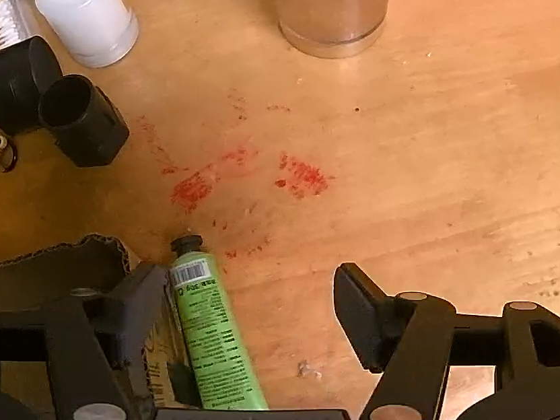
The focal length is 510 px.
If this photo were mirrored left-to-right, would the black cup at 84,124 appear on the right or left of the green tube at 222,367?
[a] left [b] right
[b] right
Which of the green tube at 222,367 or the black cup at 84,124 does not have the other one to its left, from the camera's view?
[a] the green tube [b] the black cup
[b] the black cup
